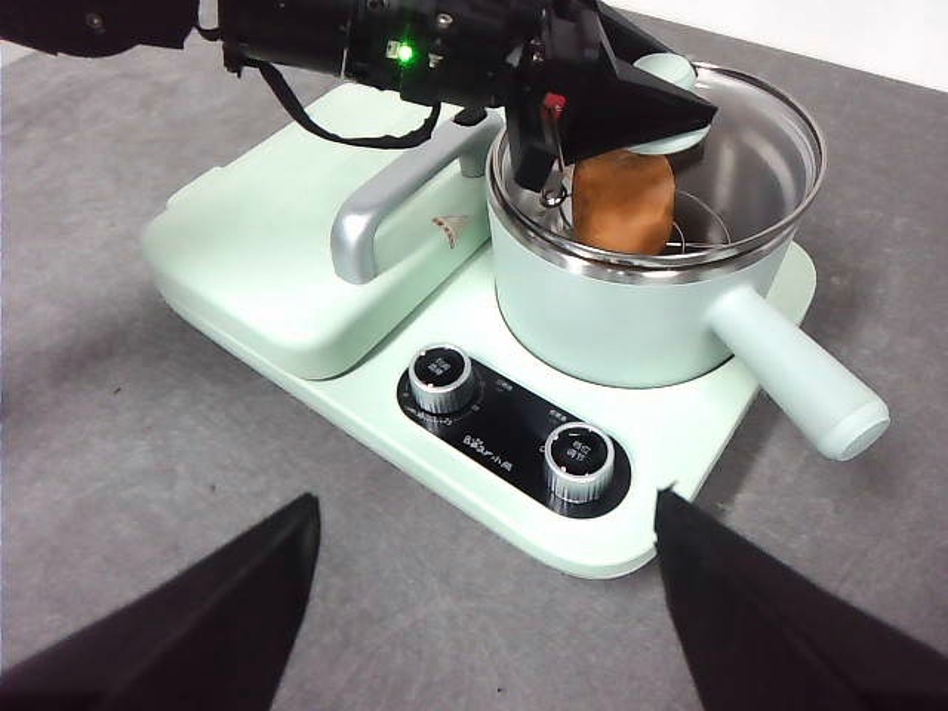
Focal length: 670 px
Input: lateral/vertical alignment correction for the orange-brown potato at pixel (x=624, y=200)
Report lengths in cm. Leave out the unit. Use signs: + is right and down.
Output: (6.8, -2.3)
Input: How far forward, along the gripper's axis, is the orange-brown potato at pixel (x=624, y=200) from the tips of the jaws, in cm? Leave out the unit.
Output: 23.2
